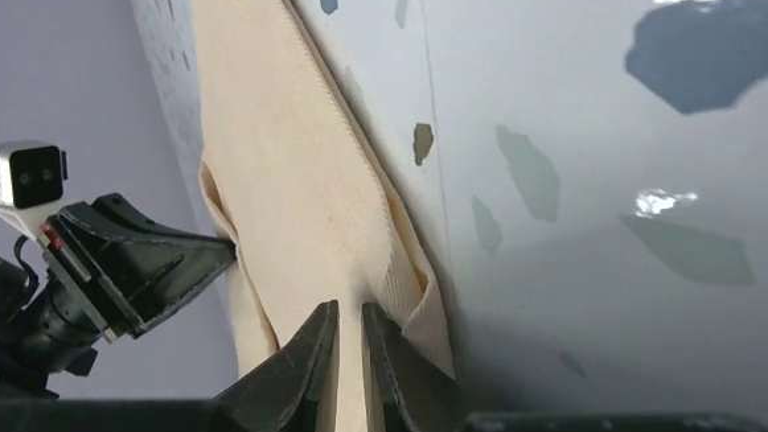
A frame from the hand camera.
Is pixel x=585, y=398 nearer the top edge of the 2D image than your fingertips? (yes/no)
No
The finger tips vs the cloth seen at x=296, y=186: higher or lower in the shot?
Lower
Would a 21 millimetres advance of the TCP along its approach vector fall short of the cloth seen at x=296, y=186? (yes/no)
Yes
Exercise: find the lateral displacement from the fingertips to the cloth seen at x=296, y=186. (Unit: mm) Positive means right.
-19
